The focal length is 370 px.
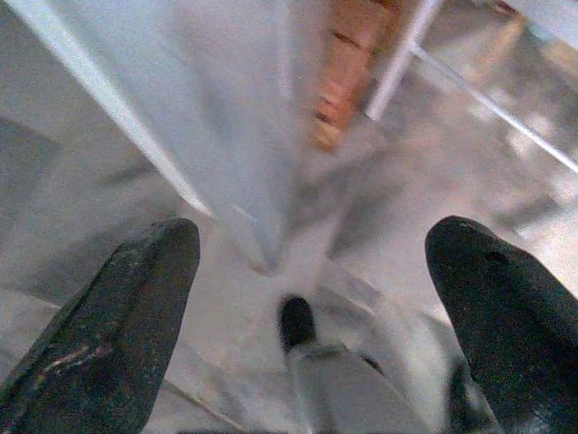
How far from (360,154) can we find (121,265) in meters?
0.701

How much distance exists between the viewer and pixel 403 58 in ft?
2.043

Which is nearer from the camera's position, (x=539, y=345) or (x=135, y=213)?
(x=539, y=345)

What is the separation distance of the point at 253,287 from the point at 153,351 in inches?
24.40

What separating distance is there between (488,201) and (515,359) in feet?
2.451

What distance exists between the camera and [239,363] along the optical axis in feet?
2.144

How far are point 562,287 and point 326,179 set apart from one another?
66.5 cm

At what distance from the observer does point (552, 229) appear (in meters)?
0.714

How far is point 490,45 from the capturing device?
0.824 metres

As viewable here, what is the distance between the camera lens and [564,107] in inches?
31.17

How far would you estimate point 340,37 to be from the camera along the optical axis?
59.9cm

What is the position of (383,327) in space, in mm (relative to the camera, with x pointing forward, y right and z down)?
(672, 170, 203)

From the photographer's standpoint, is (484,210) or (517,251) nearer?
(517,251)

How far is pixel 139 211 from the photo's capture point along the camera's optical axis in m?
0.726

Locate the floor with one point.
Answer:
(109, 208)

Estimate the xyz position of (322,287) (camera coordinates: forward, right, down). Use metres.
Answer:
(0.685, 0.060, 0.132)

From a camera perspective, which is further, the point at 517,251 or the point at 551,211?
the point at 551,211

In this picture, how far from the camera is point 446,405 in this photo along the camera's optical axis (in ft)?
2.128
